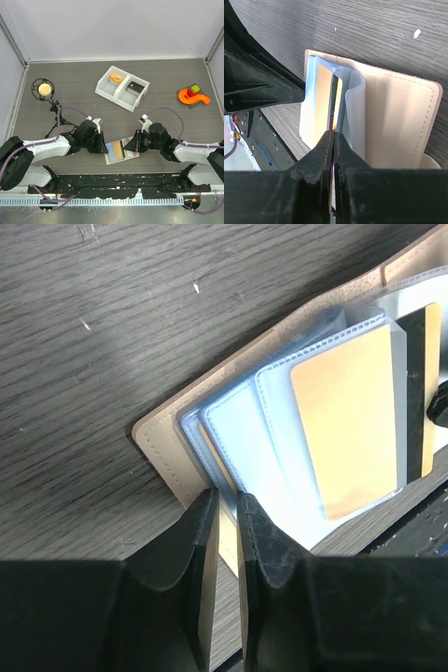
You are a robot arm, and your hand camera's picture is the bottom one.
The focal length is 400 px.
The credit card near (420,382) — depth? Answer in cm.
Answer: approximately 14.5 cm
Would the tool's pointing direction hit within 4.8 cm of the credit card near (420,382)? Write 1 for yes and 0 for no.
Answer: 0
